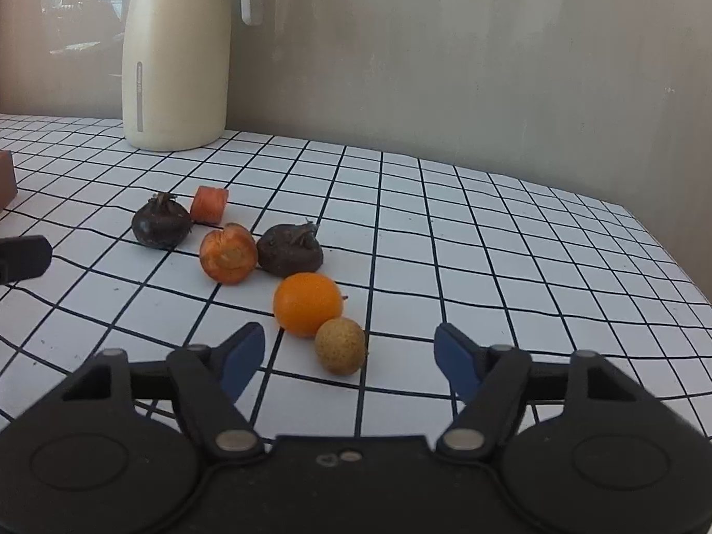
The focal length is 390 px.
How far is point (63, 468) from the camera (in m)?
0.039
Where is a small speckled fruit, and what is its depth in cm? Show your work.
Location: (339, 339)
Edges: (337, 318), (342, 375)
Size in pixels = √((342 - 337)² + (375 - 318)²) = 57 px
True size ≈ 2.8 cm
Distance = focal length × true size / size in pixels = 390 × 2.8 / 57 = 19.2 cm
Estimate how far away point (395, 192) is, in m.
0.389
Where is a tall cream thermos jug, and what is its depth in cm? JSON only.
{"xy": [178, 25], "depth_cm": 33.2}
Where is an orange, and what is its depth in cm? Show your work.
Location: (308, 299)
Edges: (279, 323), (333, 281)
Size in pixels = √((333 - 279)² + (323 - 281)²) = 68 px
True size ≈ 3.6 cm
Distance = focal length × true size / size in pixels = 390 × 3.6 / 68 = 20.6 cm
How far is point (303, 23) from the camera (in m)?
0.441
